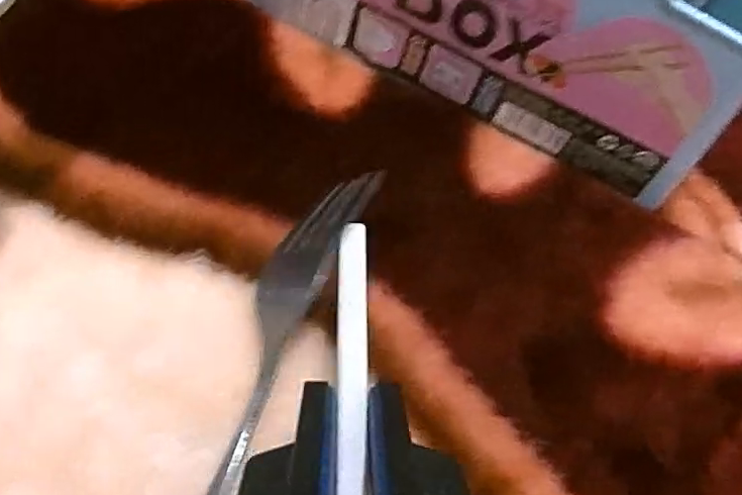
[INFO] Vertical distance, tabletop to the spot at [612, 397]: 0 centimetres
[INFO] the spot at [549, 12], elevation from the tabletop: 5 centimetres
